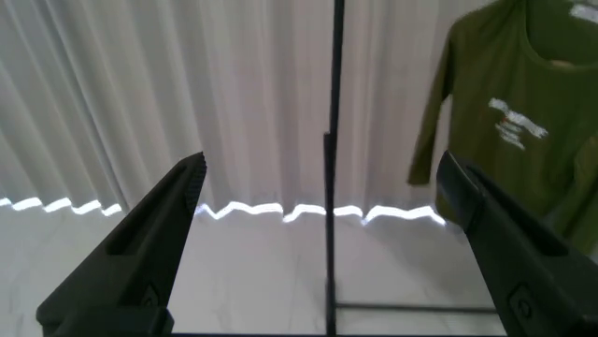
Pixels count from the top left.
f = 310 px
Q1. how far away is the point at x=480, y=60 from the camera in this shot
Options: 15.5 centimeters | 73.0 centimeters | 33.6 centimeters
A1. 73.0 centimeters

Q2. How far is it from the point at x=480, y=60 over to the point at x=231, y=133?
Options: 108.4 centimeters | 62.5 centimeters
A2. 108.4 centimeters

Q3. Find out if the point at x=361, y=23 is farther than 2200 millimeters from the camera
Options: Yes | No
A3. No

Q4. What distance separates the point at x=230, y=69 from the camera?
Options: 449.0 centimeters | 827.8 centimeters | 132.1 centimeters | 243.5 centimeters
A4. 132.1 centimeters

